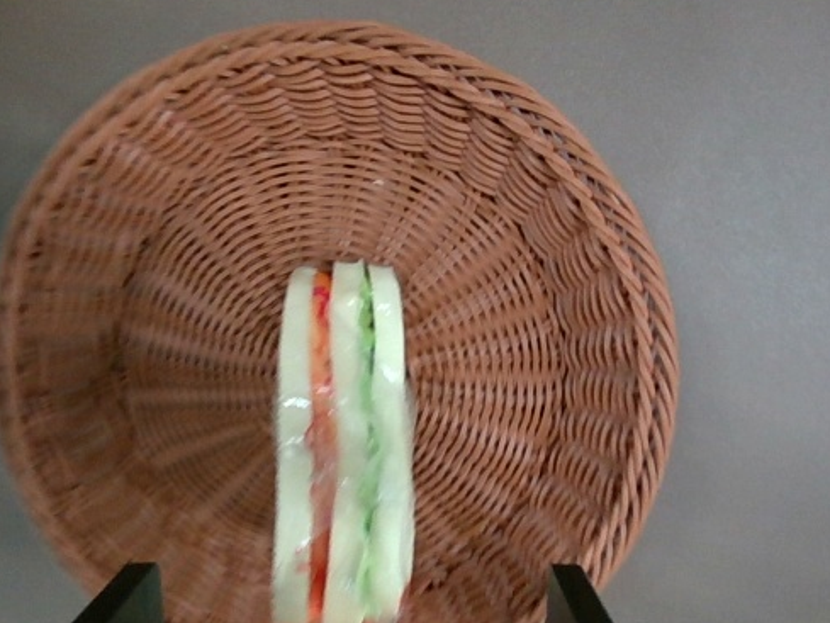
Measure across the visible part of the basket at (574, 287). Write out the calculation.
Physical size ~ 28.6 cm
Opposite edges: (52, 154), (620, 563)
Size in the image = sqrt((620 - 52)**2 + (563 - 154)**2) = 700 px
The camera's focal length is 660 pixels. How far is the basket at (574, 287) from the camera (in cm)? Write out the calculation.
Depth = focal length * physical size / size in the image = 660 * 28.6 / 700 = 27.0 cm
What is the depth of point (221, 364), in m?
0.321
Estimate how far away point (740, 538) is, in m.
0.333
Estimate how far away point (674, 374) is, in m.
0.261
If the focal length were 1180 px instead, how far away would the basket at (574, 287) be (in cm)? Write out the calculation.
Depth = focal length * physical size / size in the image = 1180 * 28.6 / 700 = 48.2 cm
